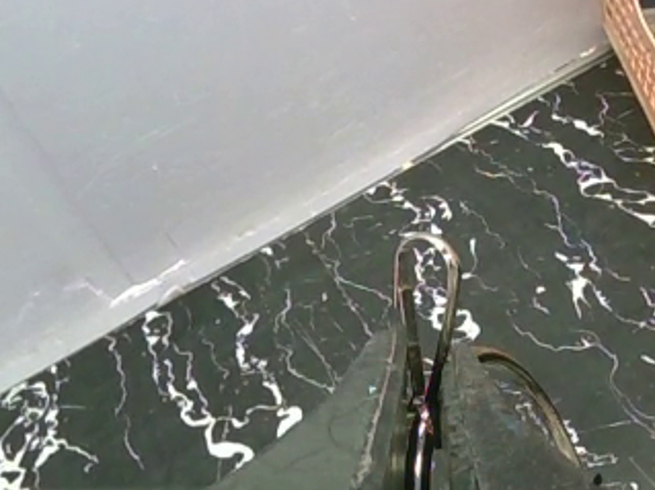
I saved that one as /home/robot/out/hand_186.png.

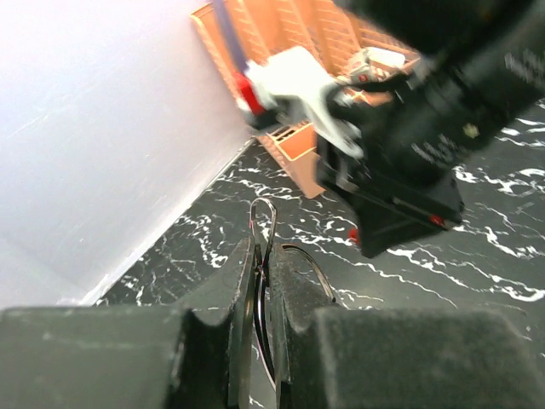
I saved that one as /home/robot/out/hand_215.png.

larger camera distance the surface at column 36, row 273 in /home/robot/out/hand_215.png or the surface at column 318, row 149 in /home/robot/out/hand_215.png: the surface at column 36, row 273 in /home/robot/out/hand_215.png
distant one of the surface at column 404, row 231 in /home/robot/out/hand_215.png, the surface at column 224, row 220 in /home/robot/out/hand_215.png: the surface at column 224, row 220 in /home/robot/out/hand_215.png
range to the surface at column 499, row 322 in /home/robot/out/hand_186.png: 21 inches
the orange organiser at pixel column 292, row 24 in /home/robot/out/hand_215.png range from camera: 25 inches
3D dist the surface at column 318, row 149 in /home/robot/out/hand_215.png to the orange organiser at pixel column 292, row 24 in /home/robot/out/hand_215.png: 21 inches
